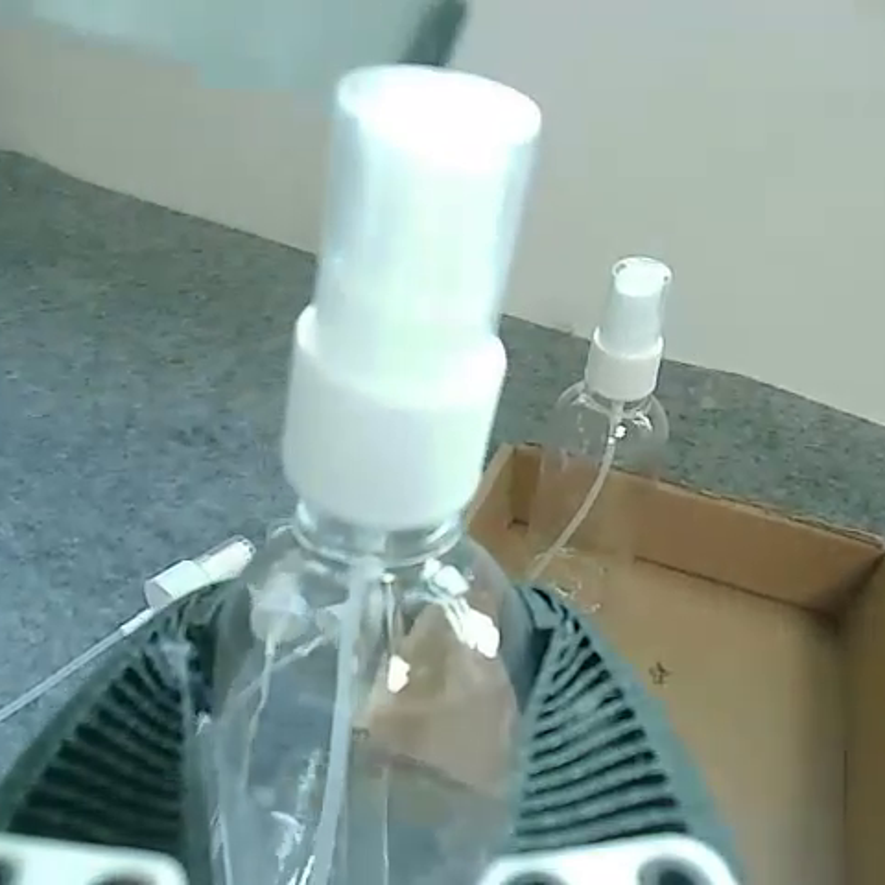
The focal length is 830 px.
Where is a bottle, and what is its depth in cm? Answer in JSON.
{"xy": [609, 423], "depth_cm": 27.4}
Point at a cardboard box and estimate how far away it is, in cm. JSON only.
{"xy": [764, 622], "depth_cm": 32.6}
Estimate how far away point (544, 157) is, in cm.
46.2
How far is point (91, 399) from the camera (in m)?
0.428
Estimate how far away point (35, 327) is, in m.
0.482
